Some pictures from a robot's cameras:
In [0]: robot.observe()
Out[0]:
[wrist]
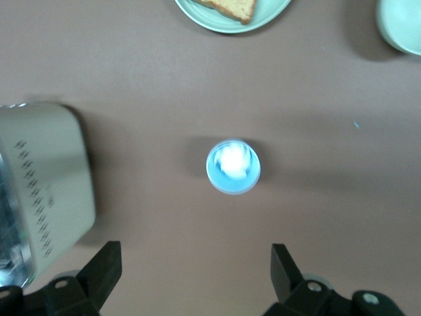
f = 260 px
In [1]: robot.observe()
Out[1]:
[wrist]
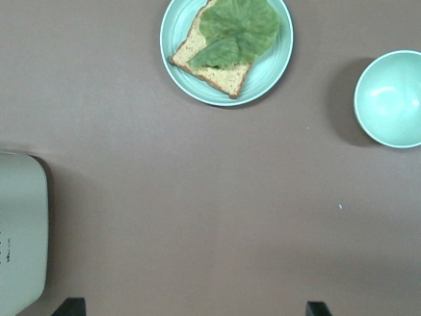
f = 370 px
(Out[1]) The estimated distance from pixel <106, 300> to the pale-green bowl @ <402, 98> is 56 centimeters.
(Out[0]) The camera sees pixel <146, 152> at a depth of 46 centimeters.
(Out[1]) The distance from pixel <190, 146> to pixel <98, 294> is 29 centimeters.
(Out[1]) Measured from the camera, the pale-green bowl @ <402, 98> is 56 centimeters away.
